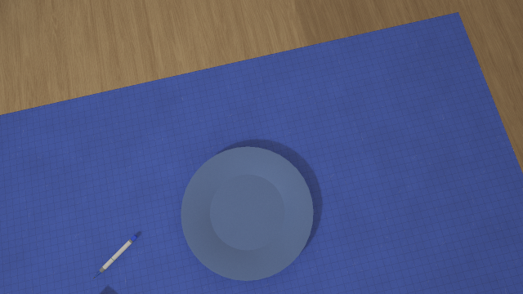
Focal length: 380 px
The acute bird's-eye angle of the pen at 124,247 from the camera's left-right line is 46 degrees.
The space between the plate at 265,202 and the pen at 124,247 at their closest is 0.09 m.
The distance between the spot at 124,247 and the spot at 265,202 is 0.27 m.
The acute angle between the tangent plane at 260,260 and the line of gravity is 78 degrees.
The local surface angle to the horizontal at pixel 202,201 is 16 degrees.
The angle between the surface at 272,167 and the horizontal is 11 degrees.
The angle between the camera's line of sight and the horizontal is 76 degrees.
